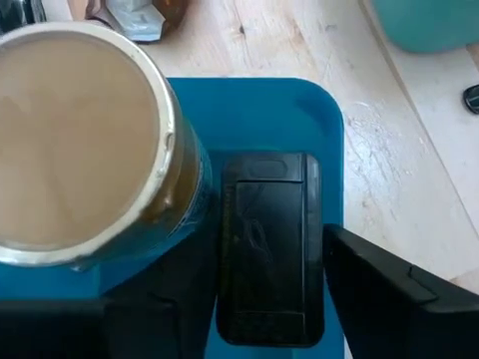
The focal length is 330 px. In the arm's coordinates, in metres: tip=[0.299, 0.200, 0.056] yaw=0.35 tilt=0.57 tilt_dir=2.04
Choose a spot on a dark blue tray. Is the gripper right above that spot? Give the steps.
Dark blue tray: at (249, 114)
Where the gripper would land: (273, 236)
Error right in the picture ≈ -0.009 m
Error up in the picture ≈ 0.053 m
Picture right, in the arm's axes = (cos(yaw), sin(yaw)) = (cos(0.35), sin(0.35)) = (0.939, 0.343)
Picture up, in the arm's axes = (-sin(yaw), cos(yaw)) = (-0.343, 0.939)
Move = error right * picture right + error up * picture up = -0.009 * (0.939, 0.343) + 0.053 * (-0.343, 0.939) = (-0.027, 0.047) m
Goal = tip + move = (0.299, 0.200) + (-0.027, 0.047) = (0.272, 0.247) m
Length of the move = sqrt((-0.027)^2 + 0.047^2) = 0.054 m
Lined up (within 0.02 m)? 0.054 >= 0.02, so no
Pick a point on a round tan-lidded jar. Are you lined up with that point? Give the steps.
Round tan-lidded jar: at (68, 170)
Where the gripper would land: (273, 236)
Error right in the picture ≈ -0.046 m
Error up in the picture ≈ 0.012 m
Picture right, in the arm's axes = (cos(yaw), sin(yaw)) = (cos(0.35), sin(0.35)) = (0.939, 0.343)
Picture up, in the arm's axes = (-sin(yaw), cos(yaw)) = (-0.343, 0.939)
Move = error right * picture right + error up * picture up = -0.046 * (0.939, 0.343) + 0.012 * (-0.343, 0.939) = (-0.047, -0.005) m
Goal = tip + move = (0.299, 0.200) + (-0.047, -0.005) = (0.252, 0.195) m
Length of the move = sqrt((-0.047)^2 + (-0.005)^2) = 0.047 m
Lined up (within 0.02 m)? 0.047 >= 0.02, so no
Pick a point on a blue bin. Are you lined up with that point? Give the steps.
Blue bin: at (427, 25)
Where the gripper would land: (273, 236)
Error right in the picture ≈ 0.080 m
Error up in the picture ≈ 0.105 m
Picture right, in the arm's axes = (cos(yaw), sin(yaw)) = (cos(0.35), sin(0.35)) = (0.939, 0.343)
Picture up, in the arm's axes = (-sin(yaw), cos(yaw)) = (-0.343, 0.939)
Move = error right * picture right + error up * picture up = 0.080 * (0.939, 0.343) + 0.105 * (-0.343, 0.939) = (0.039, 0.126) m
Goal = tip + move = (0.299, 0.200) + (0.039, 0.126) = (0.338, 0.326) m
Length of the move = sqrt(0.039^2 + 0.126^2) = 0.132 m
Lined up (within 0.02 m)? 0.132 >= 0.02, so no
